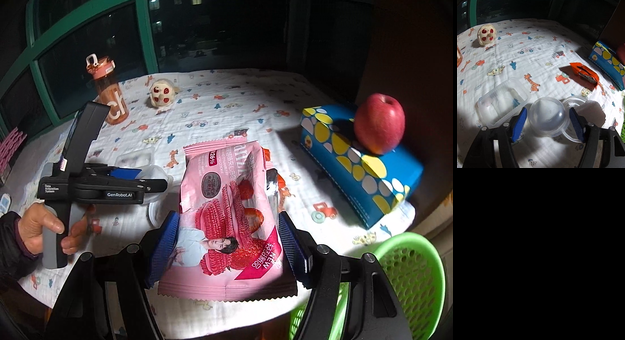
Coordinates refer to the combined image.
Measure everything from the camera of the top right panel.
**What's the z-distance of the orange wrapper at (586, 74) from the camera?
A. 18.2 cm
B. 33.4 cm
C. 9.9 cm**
A.

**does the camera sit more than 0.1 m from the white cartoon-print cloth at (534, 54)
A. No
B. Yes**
B.

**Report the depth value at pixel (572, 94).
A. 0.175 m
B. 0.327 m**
A.

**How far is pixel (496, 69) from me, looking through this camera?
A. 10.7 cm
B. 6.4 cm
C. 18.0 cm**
C.

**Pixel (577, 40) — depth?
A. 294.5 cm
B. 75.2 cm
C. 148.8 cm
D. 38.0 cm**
D.

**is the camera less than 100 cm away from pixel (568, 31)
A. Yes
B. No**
A.

